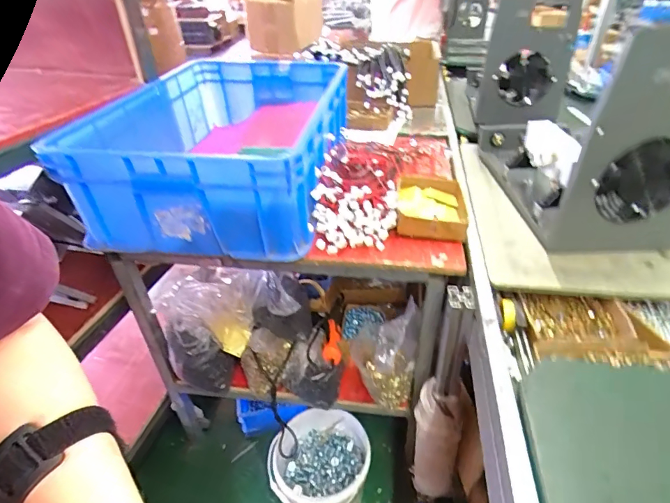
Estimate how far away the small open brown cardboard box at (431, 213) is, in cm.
82.9
